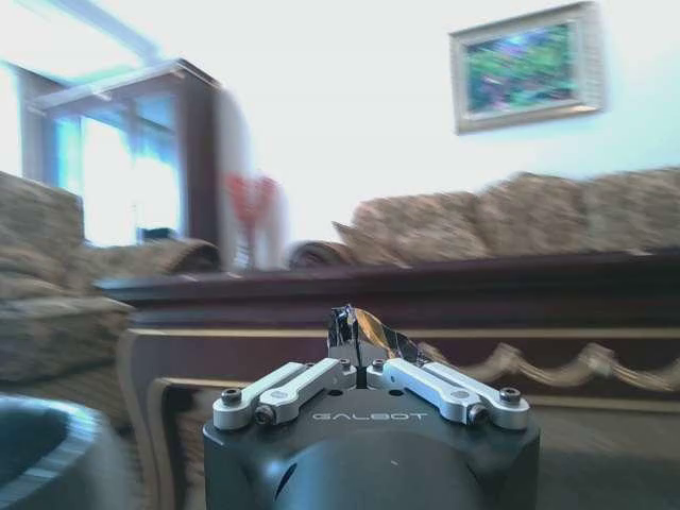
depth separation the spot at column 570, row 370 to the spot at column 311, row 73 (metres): 2.51
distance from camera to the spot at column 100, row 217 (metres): 3.27
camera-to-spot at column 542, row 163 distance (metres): 2.50
